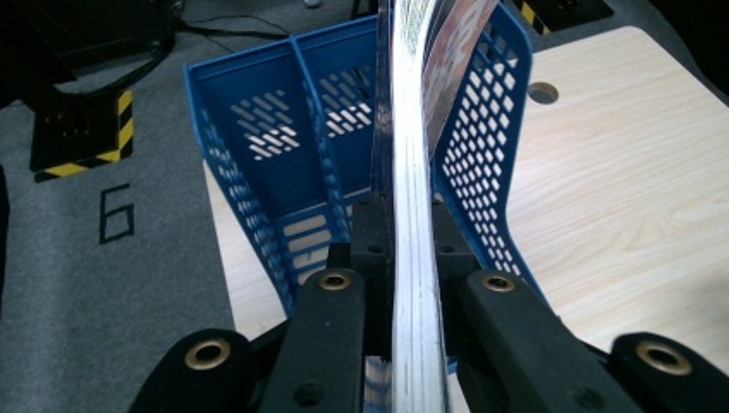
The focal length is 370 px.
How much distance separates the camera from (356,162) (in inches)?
18.59

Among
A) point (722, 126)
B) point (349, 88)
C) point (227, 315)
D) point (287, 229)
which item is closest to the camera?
point (349, 88)

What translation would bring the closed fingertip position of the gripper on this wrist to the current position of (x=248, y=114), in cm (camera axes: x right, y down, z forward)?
(-11.6, -9.2, 22.9)

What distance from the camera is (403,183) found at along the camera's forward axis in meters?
0.081

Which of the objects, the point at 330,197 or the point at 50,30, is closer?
the point at 330,197

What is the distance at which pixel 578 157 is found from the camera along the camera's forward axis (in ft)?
1.817

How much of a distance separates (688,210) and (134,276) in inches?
52.24

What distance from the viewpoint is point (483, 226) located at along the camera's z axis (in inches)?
17.83

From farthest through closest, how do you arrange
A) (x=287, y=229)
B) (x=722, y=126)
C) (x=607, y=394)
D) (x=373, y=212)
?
(x=722, y=126) > (x=287, y=229) > (x=373, y=212) > (x=607, y=394)

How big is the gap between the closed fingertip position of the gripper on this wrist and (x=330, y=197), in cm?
33.5

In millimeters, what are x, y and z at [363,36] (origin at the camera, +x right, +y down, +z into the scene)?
(-1, -144, 315)

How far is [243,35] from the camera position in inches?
66.40

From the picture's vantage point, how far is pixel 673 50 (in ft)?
4.781

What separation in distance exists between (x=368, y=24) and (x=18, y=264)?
4.693 ft

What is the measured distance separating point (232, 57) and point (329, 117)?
0.393 feet

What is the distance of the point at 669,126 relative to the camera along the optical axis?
0.576 m

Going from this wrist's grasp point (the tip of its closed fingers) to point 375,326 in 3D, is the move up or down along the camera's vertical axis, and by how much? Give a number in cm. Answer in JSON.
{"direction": "down", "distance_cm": 1.9}

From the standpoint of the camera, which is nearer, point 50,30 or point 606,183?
point 606,183

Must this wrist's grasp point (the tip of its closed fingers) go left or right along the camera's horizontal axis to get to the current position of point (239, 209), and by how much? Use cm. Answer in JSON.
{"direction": "left", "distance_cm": 11.2}

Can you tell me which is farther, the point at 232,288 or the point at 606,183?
the point at 606,183

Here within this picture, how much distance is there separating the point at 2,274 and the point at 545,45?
81.16 inches

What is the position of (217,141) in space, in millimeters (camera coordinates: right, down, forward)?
(-120, -53, 305)

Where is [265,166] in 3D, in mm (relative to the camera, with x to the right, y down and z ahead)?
(-109, -45, 413)

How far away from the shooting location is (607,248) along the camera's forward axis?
0.486 m

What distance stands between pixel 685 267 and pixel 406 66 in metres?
0.563

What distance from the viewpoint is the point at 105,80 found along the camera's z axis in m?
1.565

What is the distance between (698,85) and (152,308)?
136.3 cm
